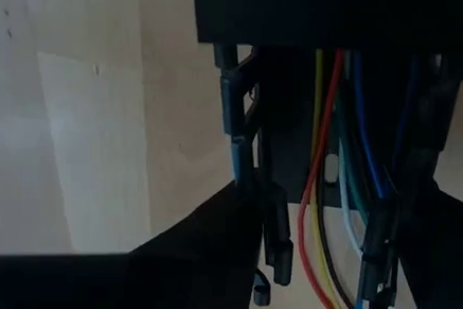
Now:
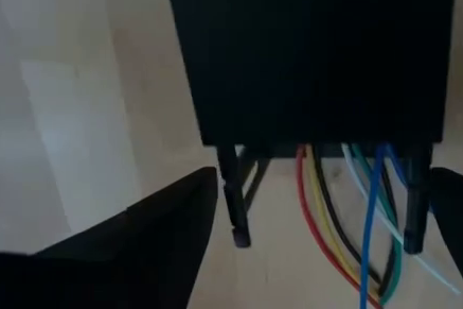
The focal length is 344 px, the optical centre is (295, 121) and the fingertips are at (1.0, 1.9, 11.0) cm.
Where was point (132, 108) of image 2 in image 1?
[152, 114]
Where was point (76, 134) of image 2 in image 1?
[87, 131]
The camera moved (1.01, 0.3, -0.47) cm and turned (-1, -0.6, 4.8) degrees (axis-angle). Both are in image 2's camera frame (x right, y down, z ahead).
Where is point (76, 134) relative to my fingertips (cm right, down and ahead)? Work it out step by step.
In image 1: (87, 131)
Lens distortion: small
Without the rotation = (87, 131) rotated by (1, 0.6, -4.8) degrees = (93, 142)
Shift in x = 93 - 76 = 17 px
Pixels from centre = 93 - 295 = -202 px
Depth = (focal length * move right - pixels from centre * move ahead) / shift = (344 * 1.01 - (-202) * (-0.47)) / 17 = (347.44 - 94.94) / 17 = 252.5 / 17 = 14.9 cm
Right of the camera = (x - centre x) * depth / focal length = (76 - 295) * 14.9 / 344 = -9.5 cm
Down from the camera = (y - centre y) * depth / focal length = (134 - 121) * 14.9 / 344 = 0.6 cm
Offset = (right, down, depth) - fingertips = (-9.5, 0.6, 14.9) - (1.0, 1.9, 11.0) = (-10.5, -1.3, 3.9) cm
Between the fingers? no
